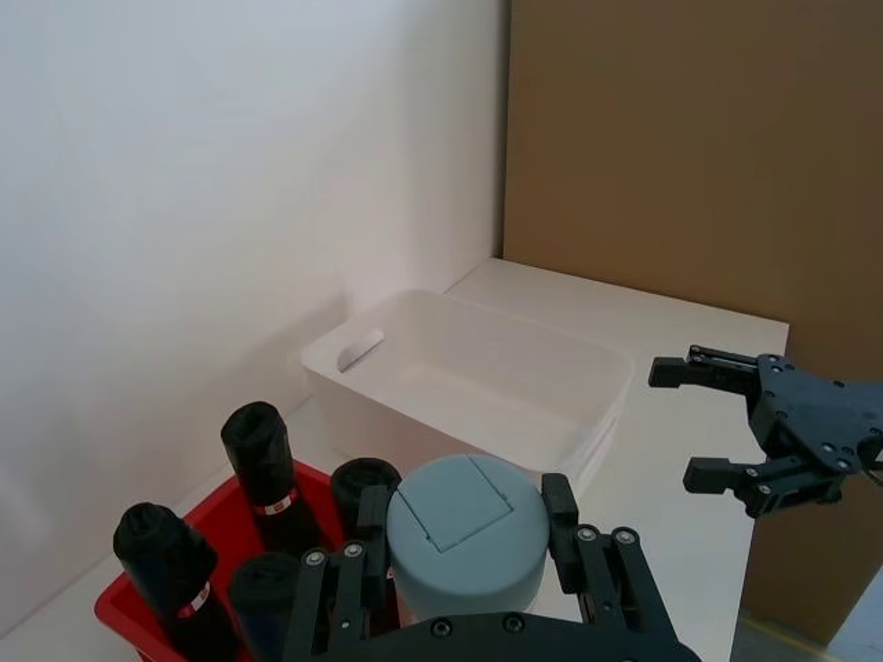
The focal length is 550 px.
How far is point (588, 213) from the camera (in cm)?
86.6
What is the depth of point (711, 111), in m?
0.718
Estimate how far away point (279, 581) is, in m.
0.286
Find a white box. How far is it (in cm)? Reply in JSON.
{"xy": [428, 378], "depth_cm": 69.2}
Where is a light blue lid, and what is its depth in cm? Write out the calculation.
Pixel: (467, 524)
Edge pixels: (389, 540), (546, 528)
Size in pixels = √((546 - 389)² + (540 - 528)²) = 157 px
Actual size ≈ 4.8 cm
Depth = focal length · actual size / size in pixels = 550 · 4.8 / 157 = 16.8 cm
